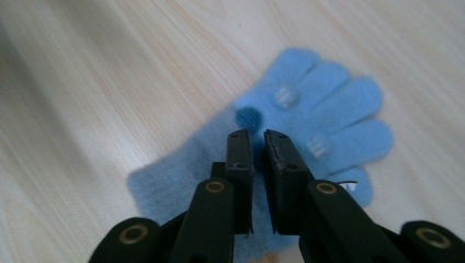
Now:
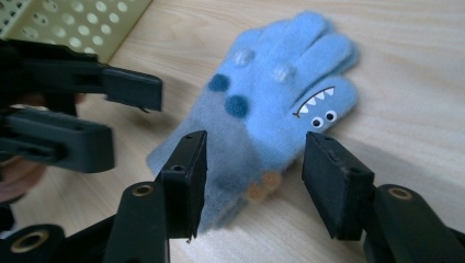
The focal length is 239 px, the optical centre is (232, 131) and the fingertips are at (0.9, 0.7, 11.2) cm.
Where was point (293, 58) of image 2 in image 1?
[335, 129]
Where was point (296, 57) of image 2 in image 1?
[338, 129]
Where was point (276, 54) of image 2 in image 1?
[322, 115]
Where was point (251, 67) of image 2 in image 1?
[292, 115]
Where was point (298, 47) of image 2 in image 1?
[346, 119]
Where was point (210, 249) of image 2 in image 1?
out of view
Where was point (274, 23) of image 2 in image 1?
[331, 64]
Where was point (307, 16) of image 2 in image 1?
[368, 85]
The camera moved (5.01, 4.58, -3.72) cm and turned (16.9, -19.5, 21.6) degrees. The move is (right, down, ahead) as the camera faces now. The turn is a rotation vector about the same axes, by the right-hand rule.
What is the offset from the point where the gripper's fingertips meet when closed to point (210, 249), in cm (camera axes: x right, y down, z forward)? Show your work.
Same point in image 1: out of view, so can't triangulate
Depth by eye ~ 13.4 cm
Right of the camera = (x - centre x) * depth / focal length = (210 - 232) * 13.4 / 239 = -1.2 cm
Down from the camera = (y - centre y) * depth / focal length = (249 - 131) * 13.4 / 239 = 6.6 cm
From the fingertips = (right, down, depth) - fingertips = (-1.2, 6.6, 13.4) - (0.9, 0.7, 11.2) = (-2.1, 5.9, 2.2) cm
If I closed now, would that point be between the fingertips? no
